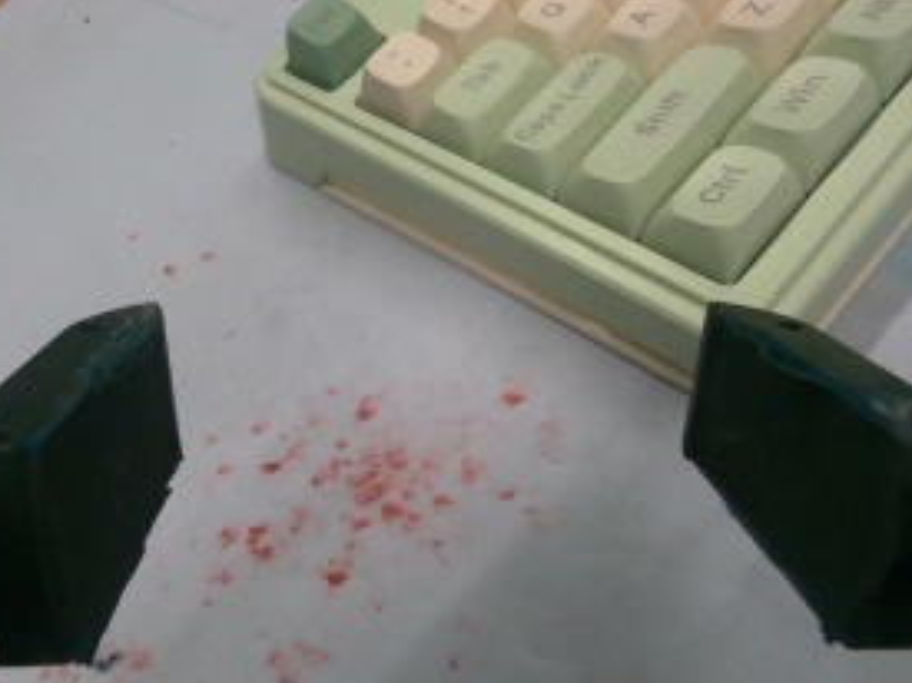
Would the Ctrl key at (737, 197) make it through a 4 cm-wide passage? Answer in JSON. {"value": true}
